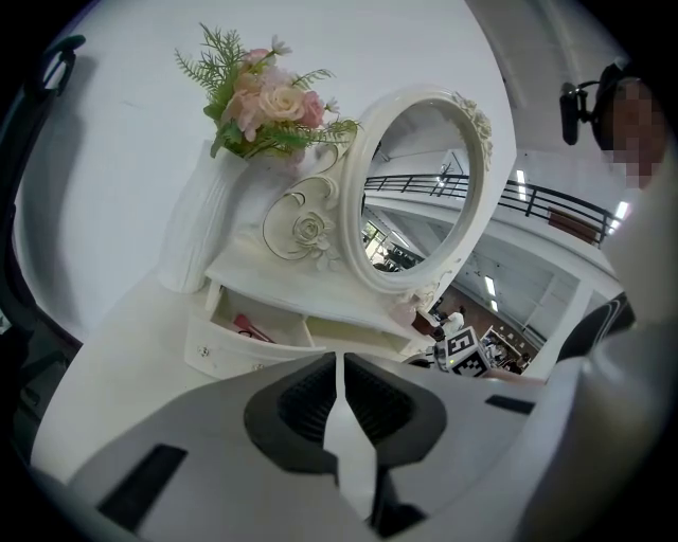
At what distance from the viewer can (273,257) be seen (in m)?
0.317

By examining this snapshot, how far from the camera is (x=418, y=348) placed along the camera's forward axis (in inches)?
20.63

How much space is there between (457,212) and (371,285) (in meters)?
3.420

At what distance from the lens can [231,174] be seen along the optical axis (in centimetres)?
18.1

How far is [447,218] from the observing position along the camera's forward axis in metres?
2.791

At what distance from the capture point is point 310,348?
0.197 meters

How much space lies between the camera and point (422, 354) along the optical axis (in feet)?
1.014

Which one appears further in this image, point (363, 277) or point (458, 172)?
point (458, 172)

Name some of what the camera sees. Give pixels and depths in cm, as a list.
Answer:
- drawer (228, 356): 14.1 cm

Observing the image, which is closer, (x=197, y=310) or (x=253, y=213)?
(x=197, y=310)

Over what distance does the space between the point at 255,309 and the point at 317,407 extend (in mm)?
216

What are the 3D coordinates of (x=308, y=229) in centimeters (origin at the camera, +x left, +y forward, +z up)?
(5.8, 30.4, 8.4)

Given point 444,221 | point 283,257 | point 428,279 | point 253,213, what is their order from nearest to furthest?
point 253,213 → point 283,257 → point 428,279 → point 444,221

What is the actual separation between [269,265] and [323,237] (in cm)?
12.8

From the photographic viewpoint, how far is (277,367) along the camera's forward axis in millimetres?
78

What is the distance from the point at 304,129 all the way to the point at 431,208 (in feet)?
13.041

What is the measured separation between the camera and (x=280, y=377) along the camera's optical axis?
6.8 cm

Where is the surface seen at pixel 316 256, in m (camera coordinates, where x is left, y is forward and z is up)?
(0.050, 0.355, 0.035)
